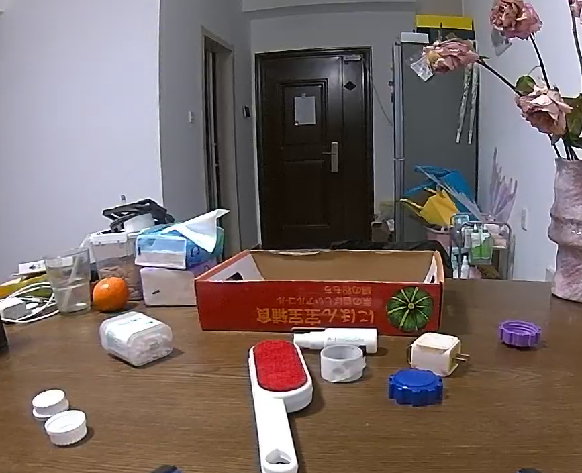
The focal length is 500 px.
I'd like the distance from the camera to the surface at [237, 103].
4.62m
Order the surface at [423, 123] and the surface at [188, 309] by distance to the camera: which is closest?
The surface at [188, 309]
Tell me the depth offset from the surface at [110, 15] to the surface at [242, 33].
1.84m
Is the surface at [54, 59] nearer the camera than the surface at [215, 416], or is it the reverse?
The surface at [215, 416]
The surface at [188, 309] is how far from the surface at [242, 33]?
4.58m
Between the surface at [110, 15] and the surface at [54, 59], what's the distance?
0.49m
I need the actual distance from the surface at [237, 103] to the surface at [215, 416], not the on-screen one.
4.45m
